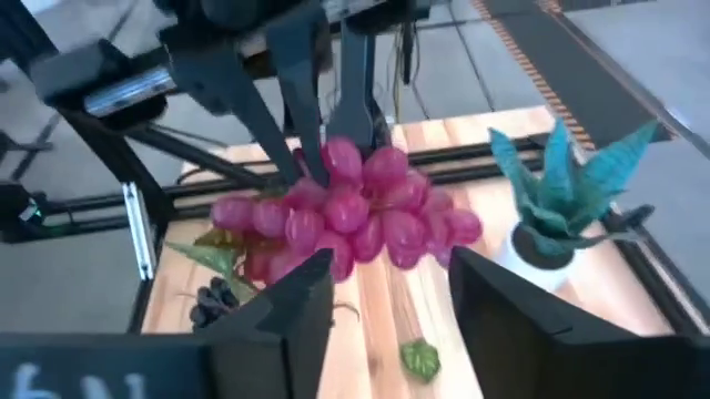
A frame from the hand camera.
**Question:** Camera-to-pixel (66, 128) range? No need to be exact.
**Answer:** 2.29 m

**Question:** how far away is pixel (26, 136) from the camera in this shot
No need to be exact.
**Answer:** 2.26 m

**Question:** distance camera the magenta grapes at (350, 216)
No need to be exact.
**Answer:** 0.16 m

**Question:** Based on this photo, what's the distance between the magenta grapes at (350, 216) and pixel (26, 136)? No need to be exact.
**Answer:** 3.02 m

